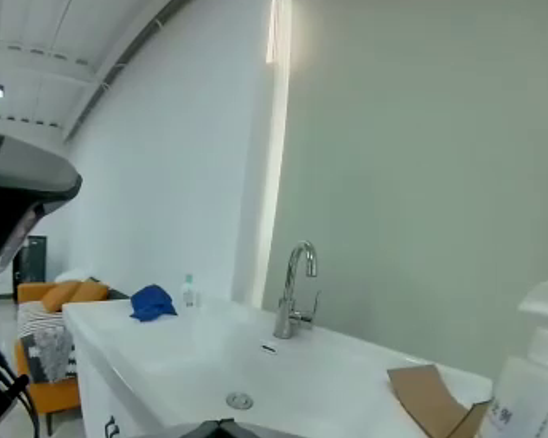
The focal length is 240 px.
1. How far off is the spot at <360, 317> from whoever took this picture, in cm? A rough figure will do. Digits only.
73
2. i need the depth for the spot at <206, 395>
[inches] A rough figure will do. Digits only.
11
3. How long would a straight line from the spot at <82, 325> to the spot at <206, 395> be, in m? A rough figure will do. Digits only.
0.39
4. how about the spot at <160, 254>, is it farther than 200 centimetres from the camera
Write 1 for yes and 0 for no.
0
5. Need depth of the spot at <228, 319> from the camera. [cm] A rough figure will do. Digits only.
71
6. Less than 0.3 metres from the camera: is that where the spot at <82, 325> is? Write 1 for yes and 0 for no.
0
